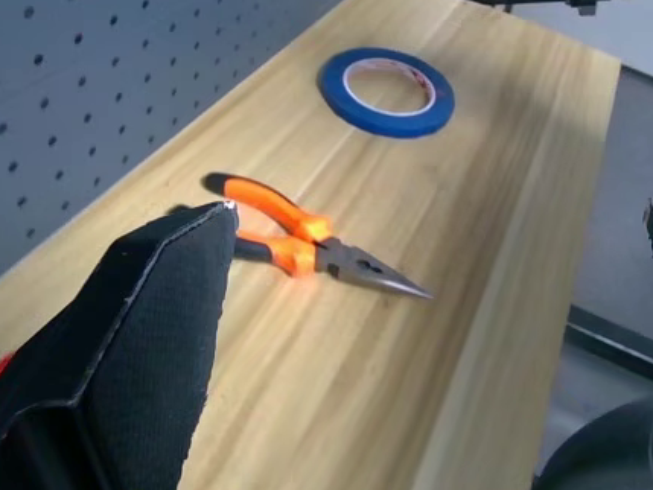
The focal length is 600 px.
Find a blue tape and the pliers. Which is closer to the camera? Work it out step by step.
Blue tape: at (416, 124), depth ≈ 46.7 cm
Pliers: at (308, 250), depth ≈ 35.1 cm
Depths: 35.1 < 46.7
Answer: pliers
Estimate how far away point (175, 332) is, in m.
0.08
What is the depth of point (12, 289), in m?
0.30
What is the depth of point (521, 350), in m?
0.35
